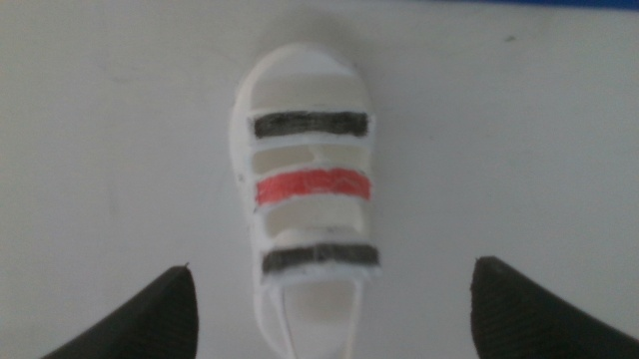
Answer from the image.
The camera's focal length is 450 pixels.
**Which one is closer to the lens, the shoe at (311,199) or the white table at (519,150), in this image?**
The shoe sits closer.

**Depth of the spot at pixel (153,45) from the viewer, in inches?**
Approximately 6.8 inches.

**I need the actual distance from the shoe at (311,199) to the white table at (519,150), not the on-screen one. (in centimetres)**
The distance is about 11.2 centimetres.

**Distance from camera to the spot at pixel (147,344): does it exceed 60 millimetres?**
yes

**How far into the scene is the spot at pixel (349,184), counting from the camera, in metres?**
0.150 metres from the camera.

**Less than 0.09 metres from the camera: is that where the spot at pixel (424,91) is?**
no

